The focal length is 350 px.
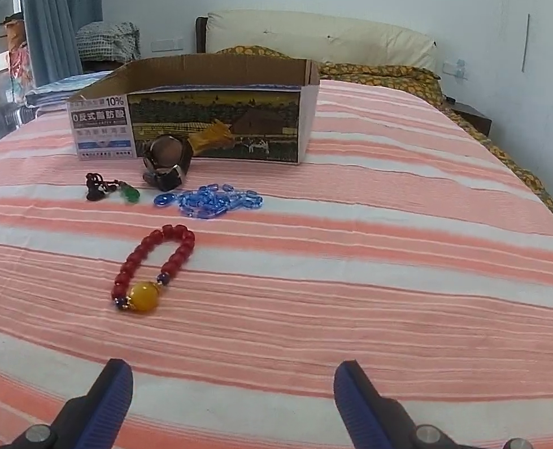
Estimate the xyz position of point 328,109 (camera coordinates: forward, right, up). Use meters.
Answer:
(0.572, 0.092, 0.198)

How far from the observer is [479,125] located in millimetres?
2246

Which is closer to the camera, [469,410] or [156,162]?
[469,410]

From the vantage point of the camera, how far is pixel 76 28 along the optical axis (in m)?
1.941

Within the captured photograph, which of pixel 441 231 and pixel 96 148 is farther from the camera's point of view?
pixel 96 148

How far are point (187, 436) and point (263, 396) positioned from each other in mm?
40

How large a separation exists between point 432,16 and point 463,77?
0.551m

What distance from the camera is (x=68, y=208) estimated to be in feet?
0.929

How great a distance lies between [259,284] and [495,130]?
2927mm

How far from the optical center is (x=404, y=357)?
6.71 inches

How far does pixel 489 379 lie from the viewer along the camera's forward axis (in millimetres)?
157

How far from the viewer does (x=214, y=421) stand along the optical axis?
0.134m

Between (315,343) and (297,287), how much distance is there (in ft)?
0.142

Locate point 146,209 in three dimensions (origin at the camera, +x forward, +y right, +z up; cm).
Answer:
(28.3, -11.1, 1.5)

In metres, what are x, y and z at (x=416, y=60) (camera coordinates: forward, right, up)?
(2.195, 1.039, 1.214)

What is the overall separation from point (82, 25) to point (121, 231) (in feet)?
8.765

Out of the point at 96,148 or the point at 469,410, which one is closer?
the point at 469,410

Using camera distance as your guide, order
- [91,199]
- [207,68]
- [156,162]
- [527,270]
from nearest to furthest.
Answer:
[527,270] < [91,199] < [156,162] < [207,68]

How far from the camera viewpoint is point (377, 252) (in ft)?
0.814

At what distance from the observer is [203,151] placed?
368mm

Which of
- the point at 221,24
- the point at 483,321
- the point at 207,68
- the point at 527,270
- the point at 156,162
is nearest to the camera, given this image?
the point at 483,321

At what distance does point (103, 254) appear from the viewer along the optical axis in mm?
229

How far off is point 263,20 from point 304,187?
2.289 metres
